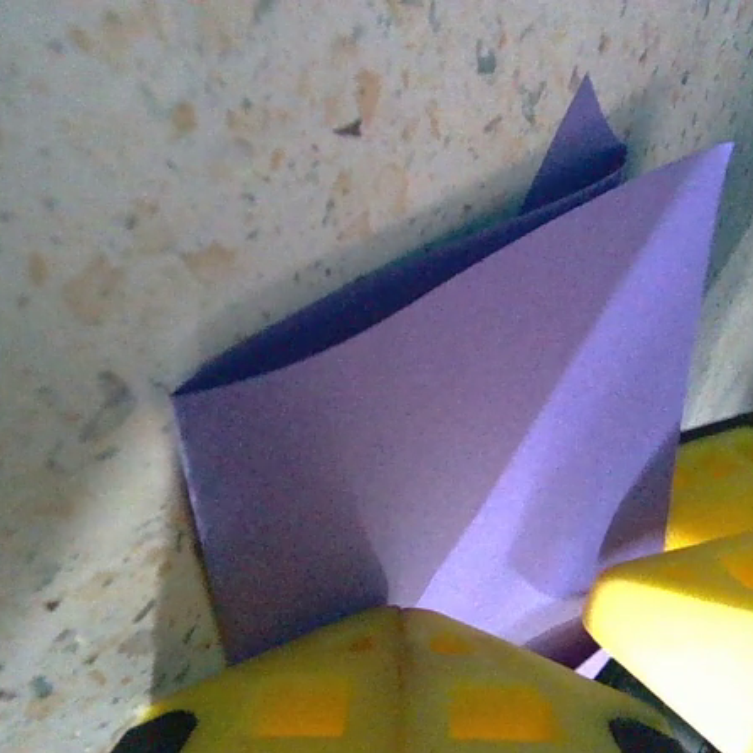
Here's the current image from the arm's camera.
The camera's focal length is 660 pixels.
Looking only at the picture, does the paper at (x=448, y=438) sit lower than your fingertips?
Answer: no
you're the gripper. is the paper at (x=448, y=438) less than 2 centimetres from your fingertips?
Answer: no
